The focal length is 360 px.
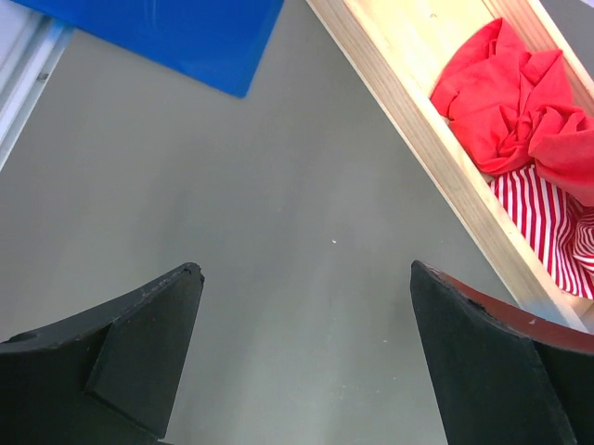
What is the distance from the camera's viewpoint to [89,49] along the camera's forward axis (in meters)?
0.354

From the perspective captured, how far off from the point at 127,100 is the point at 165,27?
89mm

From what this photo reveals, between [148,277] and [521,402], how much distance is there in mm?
328

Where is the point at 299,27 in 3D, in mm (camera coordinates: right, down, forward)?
(-3, -225, 414)

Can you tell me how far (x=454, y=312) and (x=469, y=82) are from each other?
1.331 feet

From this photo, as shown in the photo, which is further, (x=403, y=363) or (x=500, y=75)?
(x=500, y=75)

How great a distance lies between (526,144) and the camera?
39.4cm

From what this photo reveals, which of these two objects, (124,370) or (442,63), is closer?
(124,370)

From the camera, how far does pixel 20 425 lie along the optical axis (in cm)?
6.0

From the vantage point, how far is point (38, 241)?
1.055 ft

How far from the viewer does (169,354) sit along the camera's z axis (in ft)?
0.378

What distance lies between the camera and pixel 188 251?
35.1 cm

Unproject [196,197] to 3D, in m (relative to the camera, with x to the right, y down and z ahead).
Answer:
(-0.105, -0.026, 0.360)

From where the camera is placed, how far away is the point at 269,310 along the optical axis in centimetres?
36.2

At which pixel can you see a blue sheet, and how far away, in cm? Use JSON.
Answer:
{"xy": [167, 37], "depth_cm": 37.2}

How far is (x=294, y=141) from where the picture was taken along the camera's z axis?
15.48 inches

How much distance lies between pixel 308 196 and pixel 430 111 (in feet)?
0.511

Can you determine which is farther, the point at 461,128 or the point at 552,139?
the point at 461,128
